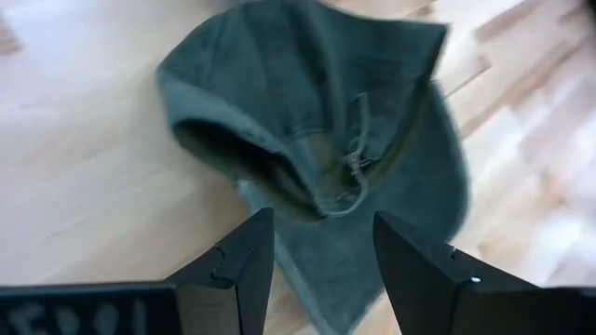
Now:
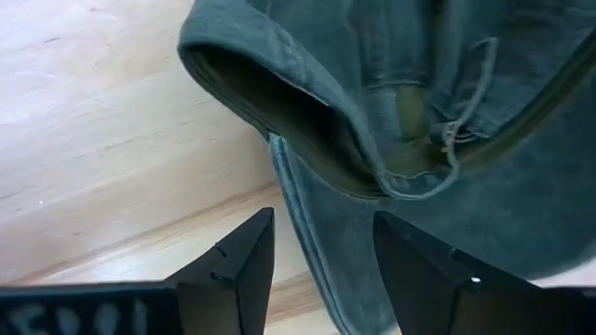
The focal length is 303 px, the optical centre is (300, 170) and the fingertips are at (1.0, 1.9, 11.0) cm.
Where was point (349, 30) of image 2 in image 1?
[268, 98]
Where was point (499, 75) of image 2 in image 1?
[374, 116]
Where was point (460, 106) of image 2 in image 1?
[355, 141]
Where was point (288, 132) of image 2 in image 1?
[249, 178]
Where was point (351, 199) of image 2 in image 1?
[301, 225]
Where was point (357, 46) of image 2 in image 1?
[275, 109]
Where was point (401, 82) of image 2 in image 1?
[310, 131]
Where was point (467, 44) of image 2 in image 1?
[347, 99]
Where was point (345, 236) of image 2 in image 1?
[303, 254]
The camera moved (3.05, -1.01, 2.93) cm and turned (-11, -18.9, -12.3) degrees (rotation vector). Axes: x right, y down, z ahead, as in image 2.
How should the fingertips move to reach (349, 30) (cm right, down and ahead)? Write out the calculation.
In image 1: (268, 98)
Lens distortion: small
Without the rotation = (268, 98) rotated by (11, 18.9, 12.3) degrees = (395, 35)
Parallax in x = 395 - 349 = 46 px
Pixels from centre = 395 - 300 = 95 px
Depth = (focal length × move right - pixels from centre × move ahead) / parallax = (303 × 3.05 - 95 × 2.93) / 46 = (924.15 - 278.35) / 46 = 645.8 / 46 = 14.0 cm
Right of the camera = (x - centre x) × depth / focal length = (349 - 300) × 14.0 / 303 = 2.3 cm
Down from the camera = (y - centre y) × depth / focal length = (30 - 170) × 14.0 / 303 = -6.5 cm
From the fingertips = (right, down, depth) - fingertips = (2.3, -6.5, 14.0) - (1.0, 1.9, 11.0) = (1.3, -8.4, 3.0) cm
Is that point where the fingertips would close? no
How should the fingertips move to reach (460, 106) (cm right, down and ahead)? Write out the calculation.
In image 1: (355, 141)
Lens distortion: small
Without the rotation = (355, 141) rotated by (11, 18.9, 12.3) degrees = (486, 99)
Parallax in x = 486 - 460 = 26 px
Pixels from centre = 486 - 300 = 186 px
Depth = (focal length × move right - pixels from centre × move ahead) / parallax = (303 × 3.05 - 186 × 2.93) / 26 = (924.15 - 544.98) / 26 = 379.17 / 26 = 14.6 cm
Right of the camera = (x - centre x) × depth / focal length = (460 - 300) × 14.6 / 303 = 7.7 cm
Down from the camera = (y - centre y) × depth / focal length = (106 - 170) × 14.6 / 303 = -3.1 cm
From the fingertips = (right, down, depth) - fingertips = (7.7, -3.1, 14.6) - (1.0, 1.9, 11.0) = (6.7, -5.0, 3.6) cm
Is that point where the fingertips would close? no
